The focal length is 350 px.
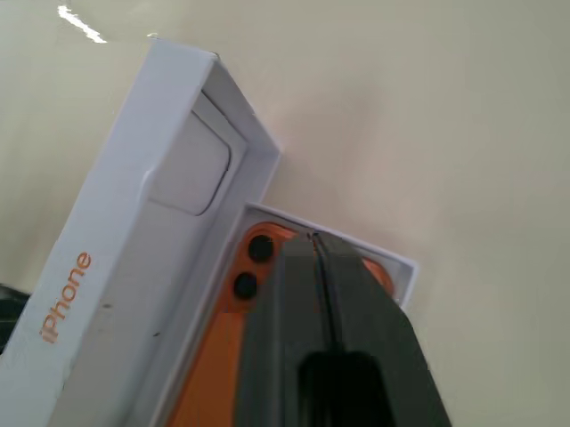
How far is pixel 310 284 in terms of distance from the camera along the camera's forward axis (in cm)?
6.6

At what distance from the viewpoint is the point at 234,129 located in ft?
0.505

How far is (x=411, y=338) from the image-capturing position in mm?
60

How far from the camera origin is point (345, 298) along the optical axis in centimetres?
6.3

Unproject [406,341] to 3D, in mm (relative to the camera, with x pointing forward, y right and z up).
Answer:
(60, 22, -22)

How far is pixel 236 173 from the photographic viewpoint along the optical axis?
0.173 meters

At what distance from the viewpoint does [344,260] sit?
7.2cm

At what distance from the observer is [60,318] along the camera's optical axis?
105 mm

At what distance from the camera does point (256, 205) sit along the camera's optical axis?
16.5 cm

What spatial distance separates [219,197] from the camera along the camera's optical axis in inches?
6.61
